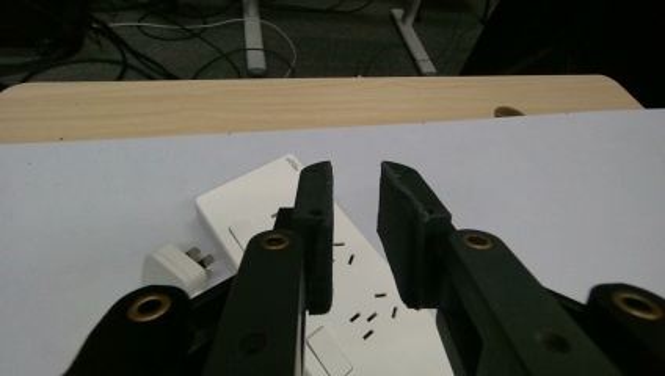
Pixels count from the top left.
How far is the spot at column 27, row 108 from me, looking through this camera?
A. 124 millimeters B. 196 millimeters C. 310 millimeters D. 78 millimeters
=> C
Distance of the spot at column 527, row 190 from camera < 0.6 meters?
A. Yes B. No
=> A
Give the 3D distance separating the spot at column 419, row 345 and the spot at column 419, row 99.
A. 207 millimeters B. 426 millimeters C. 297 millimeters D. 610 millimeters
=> C
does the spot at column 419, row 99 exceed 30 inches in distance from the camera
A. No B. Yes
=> A
